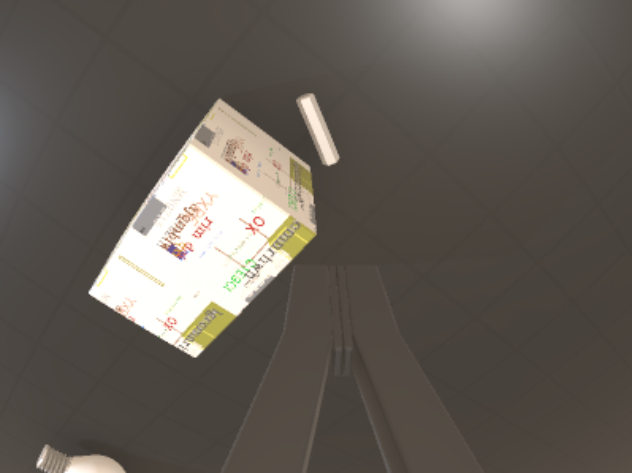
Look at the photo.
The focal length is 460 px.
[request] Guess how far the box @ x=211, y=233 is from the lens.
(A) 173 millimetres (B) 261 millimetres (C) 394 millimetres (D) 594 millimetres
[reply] (A) 173 millimetres
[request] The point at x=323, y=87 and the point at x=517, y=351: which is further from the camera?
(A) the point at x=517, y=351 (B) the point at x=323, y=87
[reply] (A) the point at x=517, y=351
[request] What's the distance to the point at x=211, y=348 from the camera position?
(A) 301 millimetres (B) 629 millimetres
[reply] (A) 301 millimetres
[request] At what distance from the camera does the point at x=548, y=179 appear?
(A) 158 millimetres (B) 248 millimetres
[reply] (B) 248 millimetres
